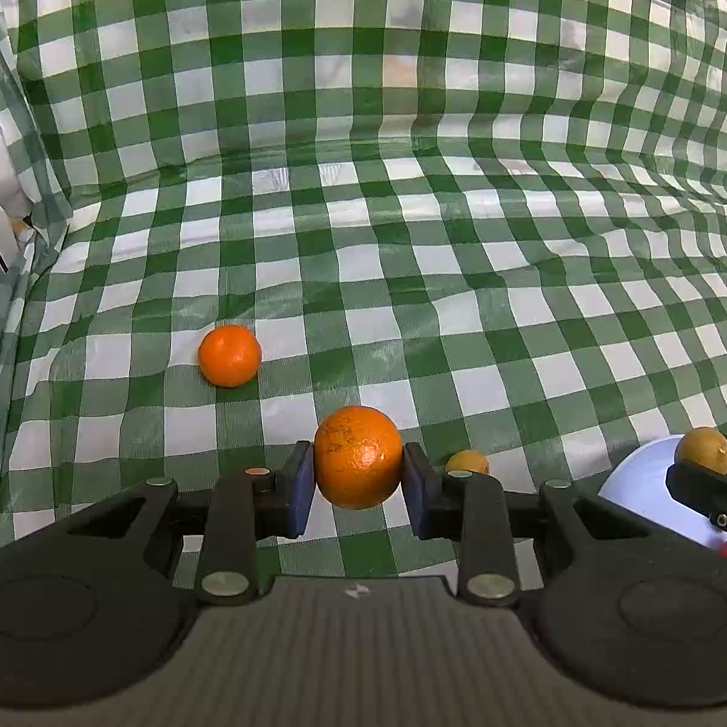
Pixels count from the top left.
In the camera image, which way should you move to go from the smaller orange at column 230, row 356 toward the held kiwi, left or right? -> Right
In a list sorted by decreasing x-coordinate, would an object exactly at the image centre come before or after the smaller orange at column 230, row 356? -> Before
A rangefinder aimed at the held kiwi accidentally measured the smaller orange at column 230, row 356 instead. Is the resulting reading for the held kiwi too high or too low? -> Too high
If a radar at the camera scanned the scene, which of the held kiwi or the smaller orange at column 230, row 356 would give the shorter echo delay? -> The held kiwi
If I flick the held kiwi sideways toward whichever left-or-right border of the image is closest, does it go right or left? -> Right
